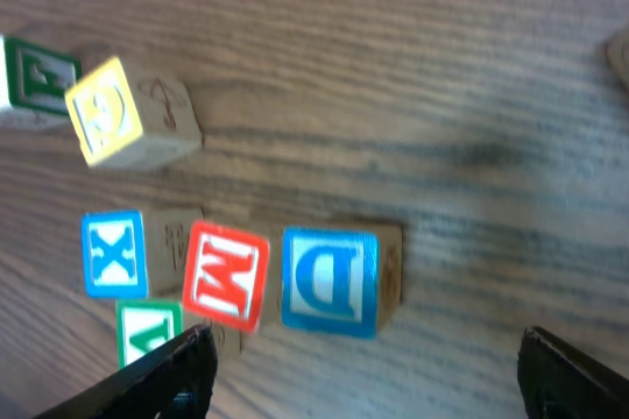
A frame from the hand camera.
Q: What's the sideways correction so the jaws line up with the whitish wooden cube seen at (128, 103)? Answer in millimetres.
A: It's 83 mm to the left.
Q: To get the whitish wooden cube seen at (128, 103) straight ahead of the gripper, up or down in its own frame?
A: You'd move up.
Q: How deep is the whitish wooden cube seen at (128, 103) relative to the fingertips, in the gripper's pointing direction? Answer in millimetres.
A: Roughly 62 mm.
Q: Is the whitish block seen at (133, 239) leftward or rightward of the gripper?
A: Left, as far as I can tell.
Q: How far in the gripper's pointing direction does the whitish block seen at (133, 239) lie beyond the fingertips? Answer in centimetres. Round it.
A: 4 cm ahead.
